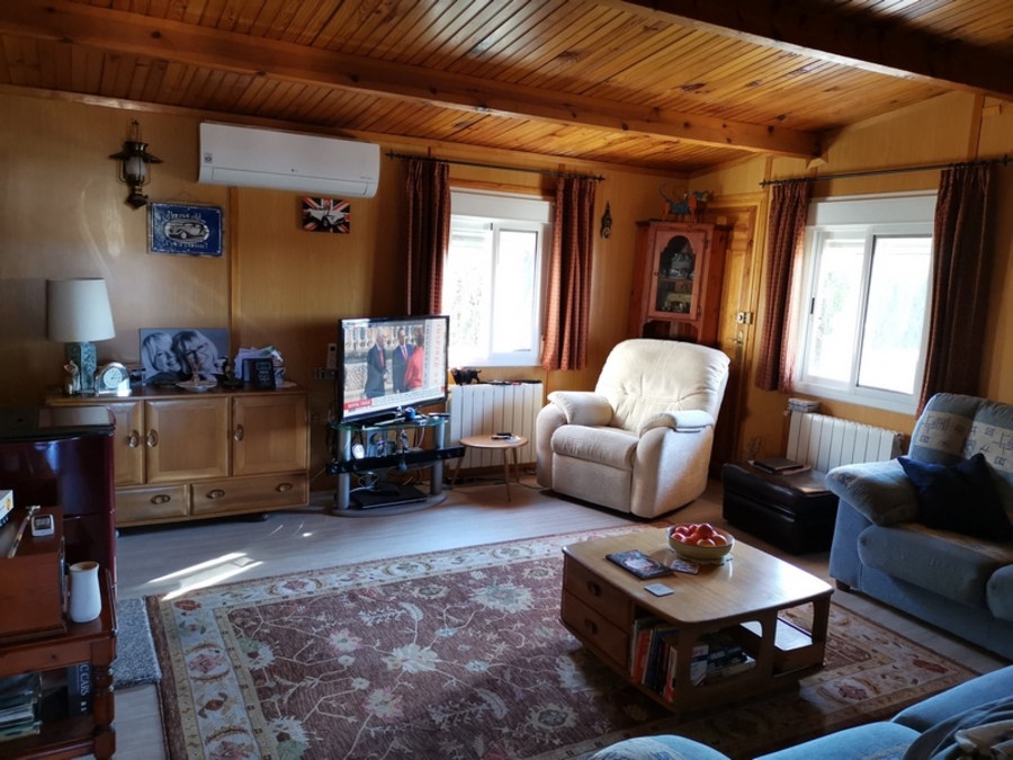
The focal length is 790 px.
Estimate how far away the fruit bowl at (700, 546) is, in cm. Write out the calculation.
Opposite edges: (668, 543), (734, 543)
Real size ≈ 26.2 cm
Size in pixels = 734 - 668 = 66 px
Depth = focal length · real size / size in pixels = 790 · 26.2 / 66 = 313.6 cm
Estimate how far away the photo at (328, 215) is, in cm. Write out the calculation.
Opposite edges: (300, 215), (350, 215)
Real size ≈ 31.0 cm
Size in pixels = 350 - 300 = 50 px
Depth = focal length · real size / size in pixels = 790 · 31.0 / 50 = 489.8 cm
